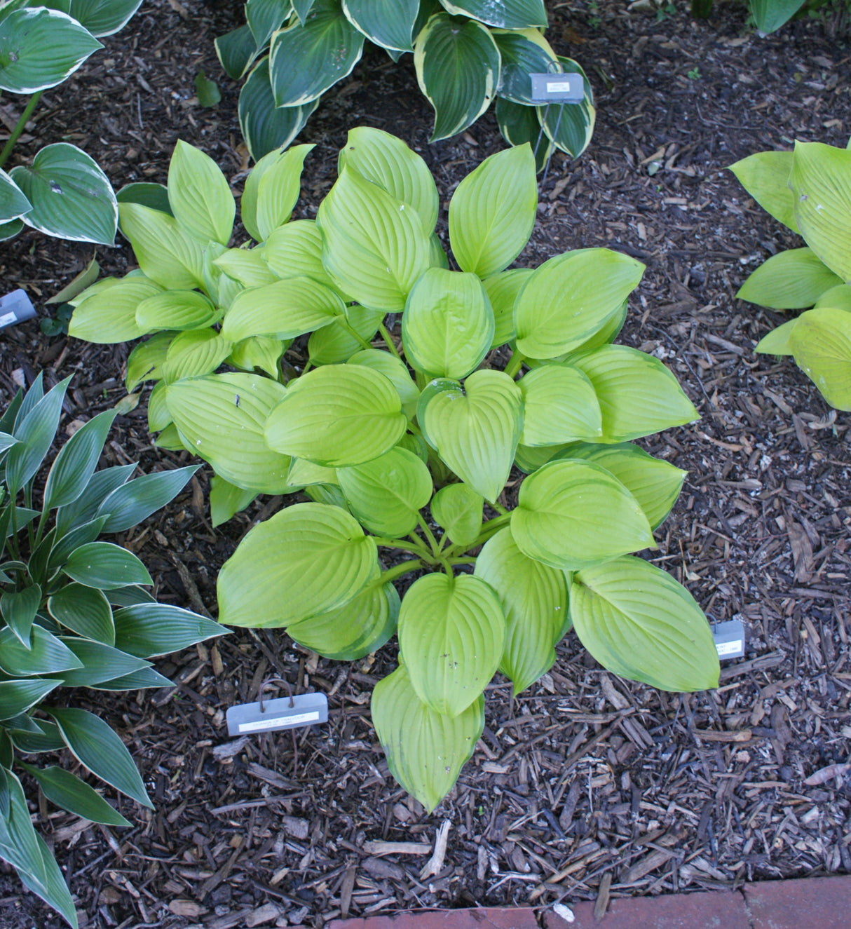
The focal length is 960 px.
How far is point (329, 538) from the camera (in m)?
0.818
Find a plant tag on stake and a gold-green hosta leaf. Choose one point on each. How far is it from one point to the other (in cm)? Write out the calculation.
Plant tag on stake: at (277, 714), depth: about 84.8 cm
Gold-green hosta leaf: at (524, 608), depth: about 83.1 cm
Offset in the image plane: about 23.8 cm
Depth offset = 84.8 - 83.1 = 1.7 cm
Distance = sqrt(offset in the image plane^2 + depth offset^2) = sqrt(23.8^2 + 1.7^2) = 23.9 cm
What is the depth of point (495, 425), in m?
0.802
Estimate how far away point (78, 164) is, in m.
1.057
